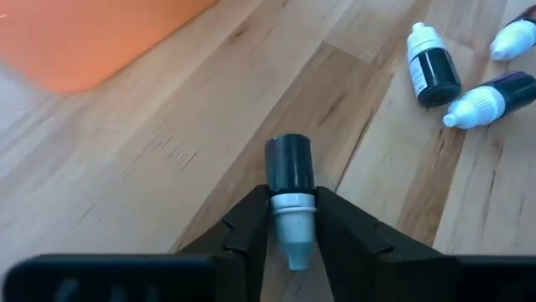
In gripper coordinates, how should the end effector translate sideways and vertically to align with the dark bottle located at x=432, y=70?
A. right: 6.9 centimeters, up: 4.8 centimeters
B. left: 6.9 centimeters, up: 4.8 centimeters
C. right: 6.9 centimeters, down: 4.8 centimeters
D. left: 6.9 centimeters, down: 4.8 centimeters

A. right: 6.9 centimeters, up: 4.8 centimeters

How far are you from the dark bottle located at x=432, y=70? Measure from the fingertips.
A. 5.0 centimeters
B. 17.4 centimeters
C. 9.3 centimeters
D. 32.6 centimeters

C. 9.3 centimeters

